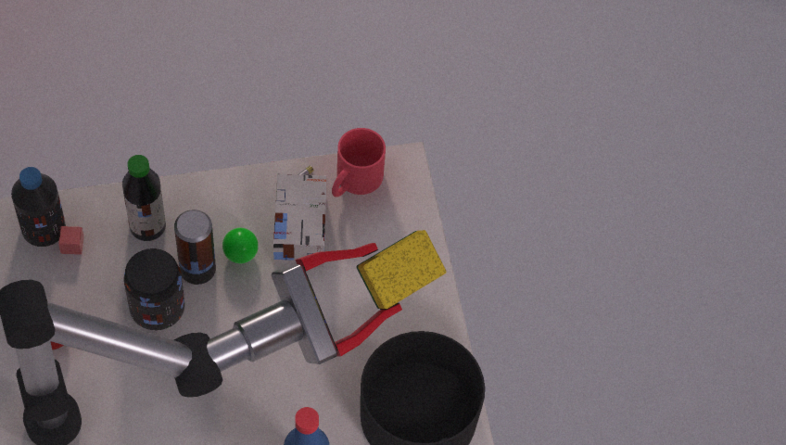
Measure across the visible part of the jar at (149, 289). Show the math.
Actual size ≈ 7.8 cm
Edge pixels: (126, 292), (182, 285)
Size in the image = √((182 − 126)² + (292 − 285)²) = 56 px
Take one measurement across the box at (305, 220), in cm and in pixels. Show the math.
Actual size ≈ 7.1 cm
Edge pixels: (275, 219), (324, 221)
Size in the image = √((324 − 275)² + (221 − 219)²) = 49 px
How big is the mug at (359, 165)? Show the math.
Actual size ≈ 9.9 cm
Edge pixels: (356, 194), (364, 128)
Size in the image = √((364 − 356)² + (194 − 128)²) = 66 px
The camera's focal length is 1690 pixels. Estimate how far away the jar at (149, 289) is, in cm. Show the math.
Depth = focal length × actual size / size in the image = 1690 × 7.8 / 56 = 235.4 cm
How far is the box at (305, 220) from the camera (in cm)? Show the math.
Depth = focal length × actual size / size in the image = 1690 × 7.1 / 49 = 244.9 cm
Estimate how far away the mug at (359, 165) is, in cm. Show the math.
Depth = focal length × actual size / size in the image = 1690 × 9.9 / 66 = 253.5 cm
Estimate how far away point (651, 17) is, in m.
3.835
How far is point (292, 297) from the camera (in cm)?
222.8
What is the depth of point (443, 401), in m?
2.394
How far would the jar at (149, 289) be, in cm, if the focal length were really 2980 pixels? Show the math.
Depth = focal length × actual size / size in the image = 2980 × 7.8 / 56 = 415.1 cm
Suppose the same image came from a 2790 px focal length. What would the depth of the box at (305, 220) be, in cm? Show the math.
Depth = focal length × actual size / size in the image = 2790 × 7.1 / 49 = 404.3 cm
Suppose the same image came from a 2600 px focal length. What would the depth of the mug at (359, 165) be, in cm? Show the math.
Depth = focal length × actual size / size in the image = 2600 × 9.9 / 66 = 390.0 cm
